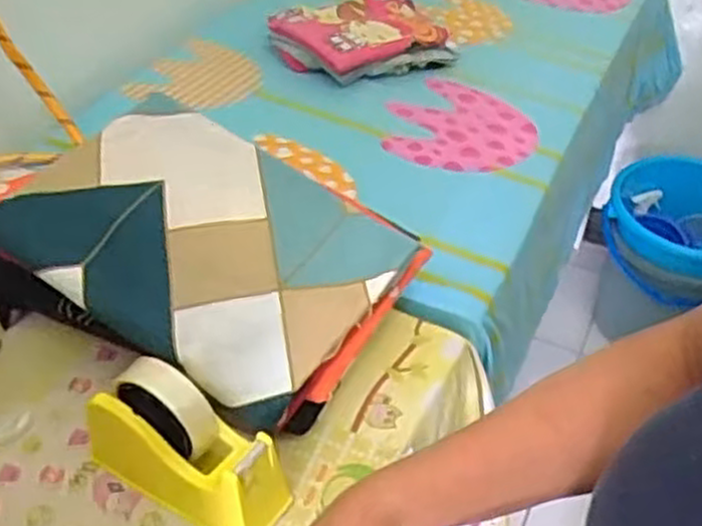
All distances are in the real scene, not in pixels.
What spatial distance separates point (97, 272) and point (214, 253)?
0.100 meters

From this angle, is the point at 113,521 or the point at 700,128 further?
the point at 700,128

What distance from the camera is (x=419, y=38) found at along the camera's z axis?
1231 mm

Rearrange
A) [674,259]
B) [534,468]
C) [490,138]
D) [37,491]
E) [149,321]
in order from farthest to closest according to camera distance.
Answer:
[674,259], [490,138], [149,321], [37,491], [534,468]

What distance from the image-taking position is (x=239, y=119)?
1.113 metres

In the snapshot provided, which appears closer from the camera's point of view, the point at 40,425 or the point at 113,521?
the point at 113,521

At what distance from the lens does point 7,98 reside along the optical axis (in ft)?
3.111

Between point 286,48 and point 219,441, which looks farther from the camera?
point 286,48

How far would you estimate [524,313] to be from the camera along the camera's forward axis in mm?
1180

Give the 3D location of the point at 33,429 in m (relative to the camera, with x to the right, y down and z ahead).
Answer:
(-0.262, 0.138, 0.684)

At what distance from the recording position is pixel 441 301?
83.6 cm

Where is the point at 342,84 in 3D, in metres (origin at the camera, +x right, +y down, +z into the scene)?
(-0.011, -0.264, 1.180)

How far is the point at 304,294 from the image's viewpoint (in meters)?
0.657

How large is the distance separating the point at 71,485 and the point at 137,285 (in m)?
0.171

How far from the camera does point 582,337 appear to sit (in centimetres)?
208.1

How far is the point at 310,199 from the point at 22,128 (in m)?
0.425

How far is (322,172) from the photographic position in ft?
3.299

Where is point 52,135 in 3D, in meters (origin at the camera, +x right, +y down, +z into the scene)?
(-0.357, -0.154, 0.988)

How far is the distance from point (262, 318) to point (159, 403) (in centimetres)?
9.9

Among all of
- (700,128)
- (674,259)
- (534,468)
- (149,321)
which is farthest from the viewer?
(700,128)

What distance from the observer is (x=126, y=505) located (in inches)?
24.96

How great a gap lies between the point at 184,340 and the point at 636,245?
1269mm

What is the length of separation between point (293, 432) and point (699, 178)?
146.4 cm
